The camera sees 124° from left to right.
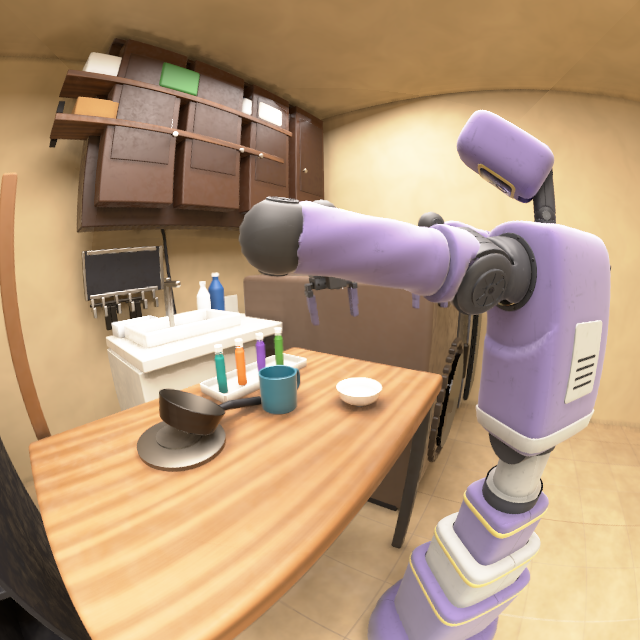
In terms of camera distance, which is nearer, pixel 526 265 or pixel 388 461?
pixel 526 265

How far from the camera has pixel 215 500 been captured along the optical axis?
14.79 inches

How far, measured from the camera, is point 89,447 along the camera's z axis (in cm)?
44.6

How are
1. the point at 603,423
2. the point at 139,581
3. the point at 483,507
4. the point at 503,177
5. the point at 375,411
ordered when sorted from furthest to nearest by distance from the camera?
the point at 603,423, the point at 375,411, the point at 483,507, the point at 503,177, the point at 139,581

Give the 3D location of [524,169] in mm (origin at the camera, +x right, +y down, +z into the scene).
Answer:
(289, -213, 310)

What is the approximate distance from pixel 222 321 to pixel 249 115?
59.95 inches

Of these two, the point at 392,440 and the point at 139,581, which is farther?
the point at 392,440

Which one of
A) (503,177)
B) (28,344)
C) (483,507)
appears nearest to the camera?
(503,177)

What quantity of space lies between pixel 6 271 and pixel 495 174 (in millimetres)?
928

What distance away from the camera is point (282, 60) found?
1524mm

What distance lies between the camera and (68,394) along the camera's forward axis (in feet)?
4.39

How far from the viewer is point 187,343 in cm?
105.6

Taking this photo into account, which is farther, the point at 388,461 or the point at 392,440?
the point at 392,440

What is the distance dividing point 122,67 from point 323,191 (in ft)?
6.53

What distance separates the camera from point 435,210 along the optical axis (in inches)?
85.42

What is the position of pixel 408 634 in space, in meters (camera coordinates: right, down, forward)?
(0.253, 0.899, 0.470)

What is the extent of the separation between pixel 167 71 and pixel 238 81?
596mm

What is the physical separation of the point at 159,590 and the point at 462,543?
0.55m

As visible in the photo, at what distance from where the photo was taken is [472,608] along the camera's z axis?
35.2 centimetres

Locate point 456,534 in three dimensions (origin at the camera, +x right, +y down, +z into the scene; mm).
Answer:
(290, 456, 465)

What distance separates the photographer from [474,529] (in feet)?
1.35

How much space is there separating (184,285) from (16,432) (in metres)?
1.61

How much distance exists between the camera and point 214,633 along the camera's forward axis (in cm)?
16.7
